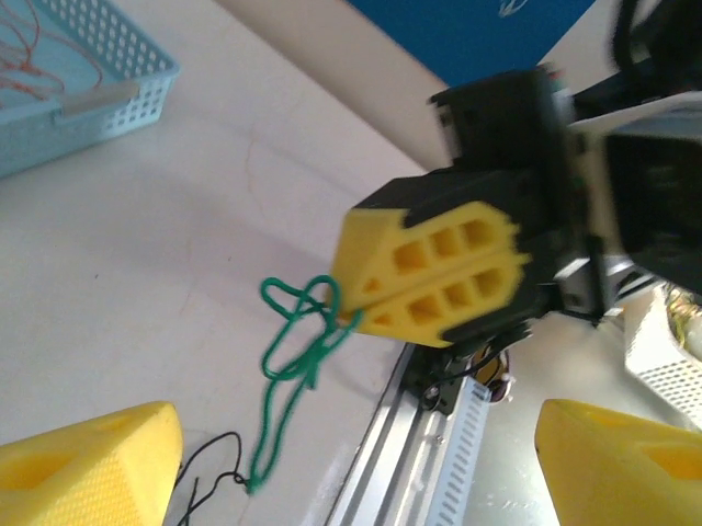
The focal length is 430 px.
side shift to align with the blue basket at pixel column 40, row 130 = Left 28.0 cm
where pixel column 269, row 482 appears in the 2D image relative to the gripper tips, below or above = Below
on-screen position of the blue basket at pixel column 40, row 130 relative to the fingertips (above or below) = Above
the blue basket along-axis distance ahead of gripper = 31.9 cm
